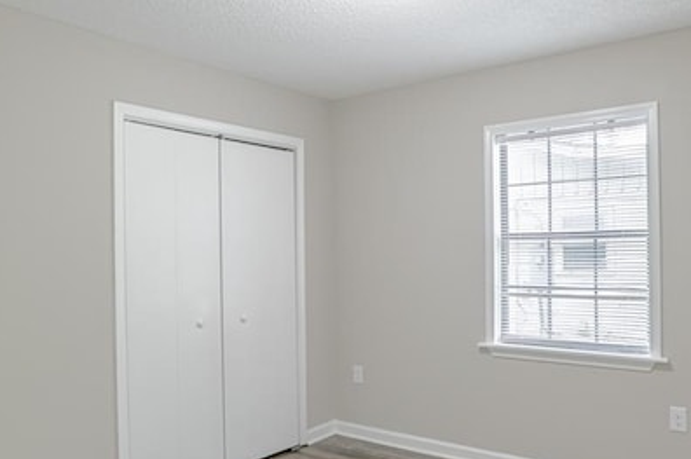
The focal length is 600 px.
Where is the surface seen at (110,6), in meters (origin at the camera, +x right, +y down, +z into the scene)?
(-1.08, -1.03, 2.91)

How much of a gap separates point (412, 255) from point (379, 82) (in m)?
1.21

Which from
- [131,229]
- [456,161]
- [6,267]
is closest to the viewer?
[6,267]

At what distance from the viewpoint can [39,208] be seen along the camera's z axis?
117 inches

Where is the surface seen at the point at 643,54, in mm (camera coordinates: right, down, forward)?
(1618, -945, 3216)

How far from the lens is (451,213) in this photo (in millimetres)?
3944

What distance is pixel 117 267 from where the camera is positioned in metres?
3.24

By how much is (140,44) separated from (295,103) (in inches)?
48.6

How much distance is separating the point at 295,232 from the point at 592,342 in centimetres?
213

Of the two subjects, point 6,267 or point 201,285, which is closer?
point 6,267

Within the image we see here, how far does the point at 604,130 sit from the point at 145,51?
2613 mm

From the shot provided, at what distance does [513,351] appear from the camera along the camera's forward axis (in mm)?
3622

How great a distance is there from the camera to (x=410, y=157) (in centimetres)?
417

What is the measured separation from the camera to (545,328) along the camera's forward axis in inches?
140

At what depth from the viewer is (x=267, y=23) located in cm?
311

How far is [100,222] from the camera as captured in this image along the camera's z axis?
319 cm

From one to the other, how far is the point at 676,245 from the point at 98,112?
122 inches

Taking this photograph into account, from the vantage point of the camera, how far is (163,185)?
351cm

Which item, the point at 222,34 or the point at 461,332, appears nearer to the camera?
the point at 222,34

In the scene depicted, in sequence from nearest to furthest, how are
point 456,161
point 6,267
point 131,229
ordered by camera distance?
point 6,267 → point 131,229 → point 456,161

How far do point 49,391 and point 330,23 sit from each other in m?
2.27

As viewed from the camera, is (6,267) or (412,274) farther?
(412,274)

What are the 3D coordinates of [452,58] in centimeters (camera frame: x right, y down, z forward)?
(65, -102, 363)
